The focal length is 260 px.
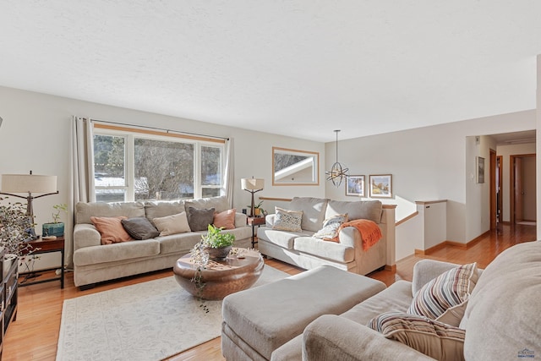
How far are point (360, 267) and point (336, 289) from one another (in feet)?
5.10

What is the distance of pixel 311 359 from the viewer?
1022 mm

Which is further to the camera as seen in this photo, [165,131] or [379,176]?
[379,176]

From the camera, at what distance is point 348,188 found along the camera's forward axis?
22.7ft

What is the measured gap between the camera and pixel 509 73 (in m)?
2.84

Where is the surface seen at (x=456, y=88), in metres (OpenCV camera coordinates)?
(2.31, -1.15, 3.29)

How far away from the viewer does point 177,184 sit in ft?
15.8

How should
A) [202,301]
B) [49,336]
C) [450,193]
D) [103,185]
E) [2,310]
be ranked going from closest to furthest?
1. [2,310]
2. [49,336]
3. [202,301]
4. [103,185]
5. [450,193]

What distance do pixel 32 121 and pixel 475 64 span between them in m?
5.28

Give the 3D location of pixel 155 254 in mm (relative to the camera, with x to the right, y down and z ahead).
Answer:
(-1510, 962, 3459)

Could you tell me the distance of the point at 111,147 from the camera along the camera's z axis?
13.7 ft

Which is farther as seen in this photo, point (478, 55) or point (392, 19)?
point (478, 55)

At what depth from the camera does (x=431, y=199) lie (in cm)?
539

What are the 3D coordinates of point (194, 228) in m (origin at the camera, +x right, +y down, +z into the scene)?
(-1.20, 0.77, 4.20)

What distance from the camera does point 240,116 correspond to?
4672mm

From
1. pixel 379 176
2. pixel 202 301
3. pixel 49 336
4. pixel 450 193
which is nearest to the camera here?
pixel 49 336

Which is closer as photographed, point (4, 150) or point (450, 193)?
point (4, 150)

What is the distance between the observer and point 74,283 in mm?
3072

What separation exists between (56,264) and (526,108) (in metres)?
7.36

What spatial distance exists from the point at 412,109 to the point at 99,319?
486 cm

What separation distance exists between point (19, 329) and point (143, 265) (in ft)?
4.25

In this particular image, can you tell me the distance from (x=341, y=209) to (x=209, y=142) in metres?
2.81

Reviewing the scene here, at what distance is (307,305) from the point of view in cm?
169
